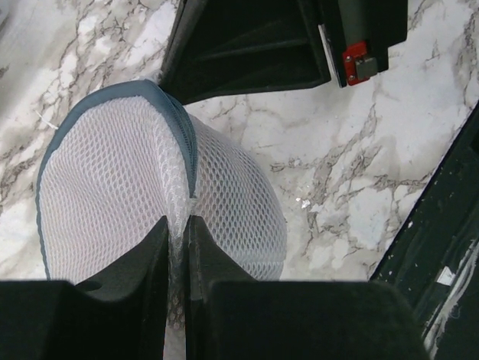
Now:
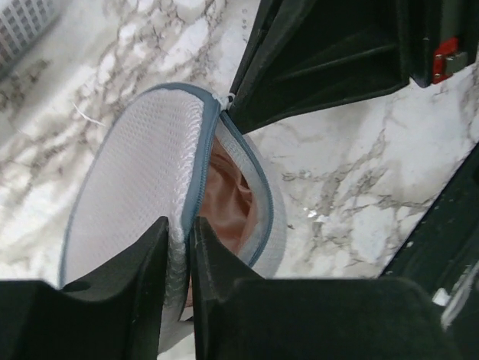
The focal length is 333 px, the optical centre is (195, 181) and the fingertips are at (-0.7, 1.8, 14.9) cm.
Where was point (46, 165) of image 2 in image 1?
[15, 182]
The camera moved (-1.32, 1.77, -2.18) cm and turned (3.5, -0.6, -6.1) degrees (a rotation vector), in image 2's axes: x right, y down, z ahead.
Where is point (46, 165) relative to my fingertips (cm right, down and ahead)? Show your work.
In image 1: (15, 182)
Lens distortion: small
With the camera's turn undone = (15, 182) rotated by (-3.5, 0.6, 6.1) degrees = (19, 183)
Shift in x = 19 - 46 = -27 px
Pixels from centre = 19 - 195 = -176 px
Depth = (focal length * move right - pixels from centre * move ahead) / shift = (333 * (-1.32) - (-176) * (-2.18)) / (-27) = (-439.56 - 383.68) / (-27) = -823.24 / (-27) = 30.5 cm
Right of the camera: about -13.8 cm
Down from the camera: about -1.6 cm
From the fingertips = (right, down, depth) - fingertips = (-13.8, -1.6, 30.5) - (-0.7, 1.8, 14.9) = (-13.1, -3.4, 15.6) cm
Is that point where the fingertips would close? no
